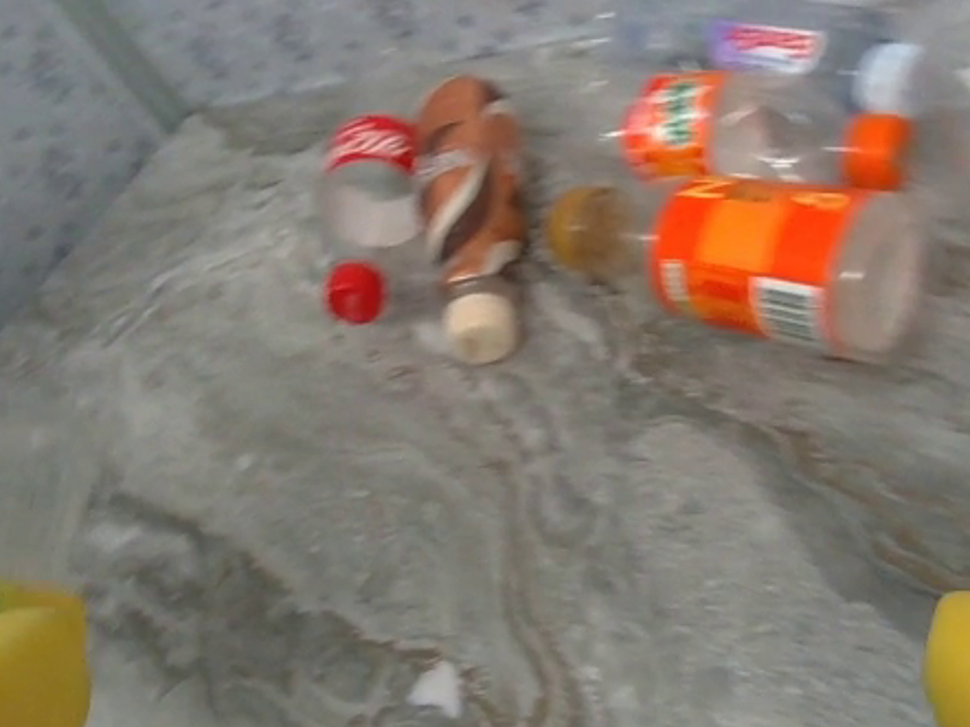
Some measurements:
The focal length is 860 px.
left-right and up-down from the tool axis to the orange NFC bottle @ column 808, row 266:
Right 101 mm, down 32 mm
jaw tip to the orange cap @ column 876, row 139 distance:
296 mm
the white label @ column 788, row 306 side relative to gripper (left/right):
Right
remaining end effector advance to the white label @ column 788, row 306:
191 mm
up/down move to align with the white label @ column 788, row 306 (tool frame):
Down 47 mm
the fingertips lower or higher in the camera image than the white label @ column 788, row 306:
Lower
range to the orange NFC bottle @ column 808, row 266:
278 mm
